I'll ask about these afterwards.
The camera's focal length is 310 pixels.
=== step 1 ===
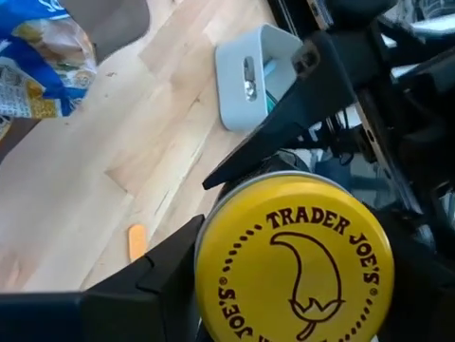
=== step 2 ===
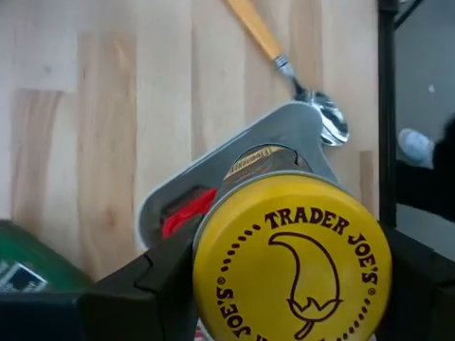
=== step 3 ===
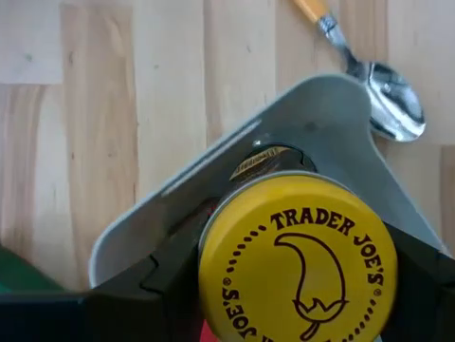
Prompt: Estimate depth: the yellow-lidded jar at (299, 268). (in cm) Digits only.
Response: 6.9

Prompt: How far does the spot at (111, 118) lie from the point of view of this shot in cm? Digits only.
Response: 20.1

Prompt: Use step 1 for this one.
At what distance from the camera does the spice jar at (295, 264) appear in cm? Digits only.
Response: 7.0

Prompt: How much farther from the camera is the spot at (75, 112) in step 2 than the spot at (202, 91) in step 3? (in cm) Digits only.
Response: 4.3

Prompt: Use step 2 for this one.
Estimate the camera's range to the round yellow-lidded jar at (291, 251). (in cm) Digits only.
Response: 7.0

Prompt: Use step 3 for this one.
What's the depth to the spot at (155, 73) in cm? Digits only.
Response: 20.0

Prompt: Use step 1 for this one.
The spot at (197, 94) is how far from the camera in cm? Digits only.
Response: 41.0

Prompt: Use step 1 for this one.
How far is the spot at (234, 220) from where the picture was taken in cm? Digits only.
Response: 7.0

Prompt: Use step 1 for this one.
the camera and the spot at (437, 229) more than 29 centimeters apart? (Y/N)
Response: N.

